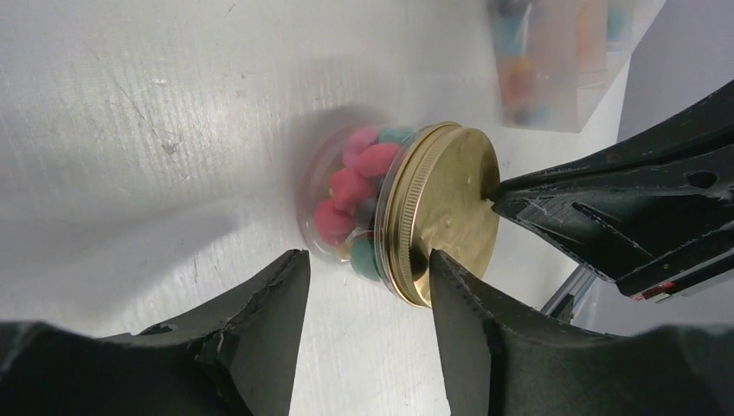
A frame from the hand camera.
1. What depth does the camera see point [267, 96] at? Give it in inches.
6.3 in or so.
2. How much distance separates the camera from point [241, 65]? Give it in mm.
The camera is 149 mm from point [241, 65].
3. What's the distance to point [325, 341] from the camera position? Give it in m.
0.218 m.
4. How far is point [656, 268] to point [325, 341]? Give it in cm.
Around 17.8 cm.
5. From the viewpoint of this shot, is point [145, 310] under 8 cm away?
no
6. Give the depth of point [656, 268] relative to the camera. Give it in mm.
Its depth is about 183 mm.
